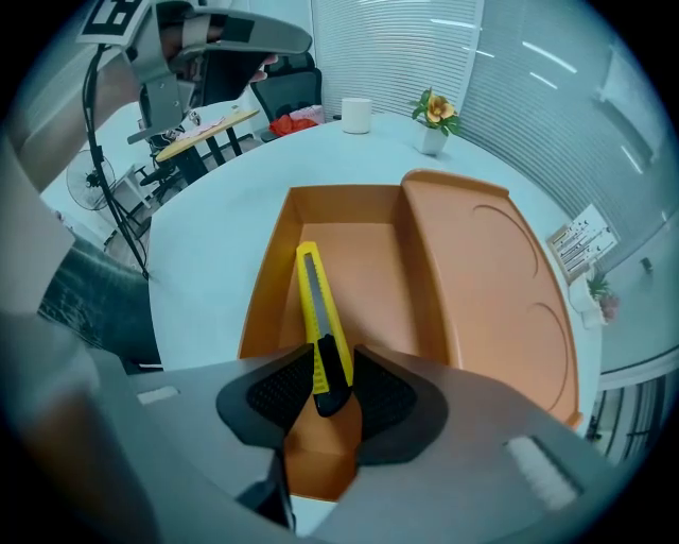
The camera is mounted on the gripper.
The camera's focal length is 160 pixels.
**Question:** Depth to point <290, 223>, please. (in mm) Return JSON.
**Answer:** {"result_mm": 155}

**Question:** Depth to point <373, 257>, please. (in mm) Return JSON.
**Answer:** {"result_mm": 165}

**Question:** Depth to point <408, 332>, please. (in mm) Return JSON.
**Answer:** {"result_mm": 128}

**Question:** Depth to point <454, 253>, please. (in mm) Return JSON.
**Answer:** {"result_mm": 97}

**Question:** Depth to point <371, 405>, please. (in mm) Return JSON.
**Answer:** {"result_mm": 77}

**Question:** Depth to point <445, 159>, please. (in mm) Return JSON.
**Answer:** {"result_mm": 302}

